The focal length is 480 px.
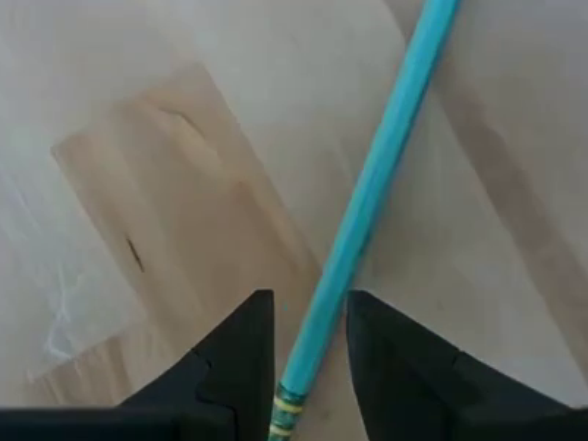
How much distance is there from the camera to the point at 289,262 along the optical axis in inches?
4.88

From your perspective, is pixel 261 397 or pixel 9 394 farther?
pixel 9 394

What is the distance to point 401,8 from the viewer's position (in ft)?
0.388

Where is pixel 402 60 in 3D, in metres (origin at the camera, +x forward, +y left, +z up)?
(0.119, -0.027, 0.040)

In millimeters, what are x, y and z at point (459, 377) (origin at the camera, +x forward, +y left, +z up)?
(67, -23, -22)

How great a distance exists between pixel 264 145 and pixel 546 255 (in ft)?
0.256

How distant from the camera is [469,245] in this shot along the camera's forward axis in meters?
0.125

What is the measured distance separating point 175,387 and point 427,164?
86 mm

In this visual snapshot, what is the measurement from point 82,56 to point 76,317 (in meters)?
0.068

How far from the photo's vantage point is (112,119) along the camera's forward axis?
0.119 metres

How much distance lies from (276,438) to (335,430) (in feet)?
0.053

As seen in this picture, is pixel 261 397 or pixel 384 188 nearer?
pixel 261 397

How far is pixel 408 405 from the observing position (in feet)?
0.237

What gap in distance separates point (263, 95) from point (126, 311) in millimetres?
67

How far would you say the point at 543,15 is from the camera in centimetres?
11.9

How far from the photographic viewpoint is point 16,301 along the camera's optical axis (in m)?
0.123

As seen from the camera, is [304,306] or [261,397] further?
[304,306]

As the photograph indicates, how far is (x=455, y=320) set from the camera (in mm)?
127

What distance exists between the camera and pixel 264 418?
8.6 cm

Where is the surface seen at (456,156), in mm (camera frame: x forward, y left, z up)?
(122, -41, 16)
